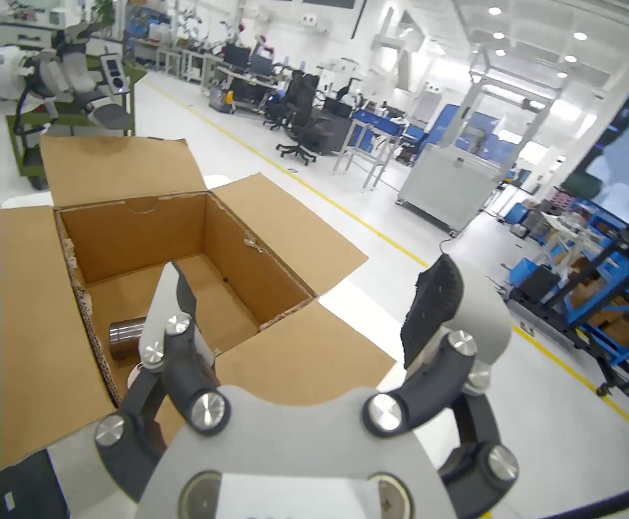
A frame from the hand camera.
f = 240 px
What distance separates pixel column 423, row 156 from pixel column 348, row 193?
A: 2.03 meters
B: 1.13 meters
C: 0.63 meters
B
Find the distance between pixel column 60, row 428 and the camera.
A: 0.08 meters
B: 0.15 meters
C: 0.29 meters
B
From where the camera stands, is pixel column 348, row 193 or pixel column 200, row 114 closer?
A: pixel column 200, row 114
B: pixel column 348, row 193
B
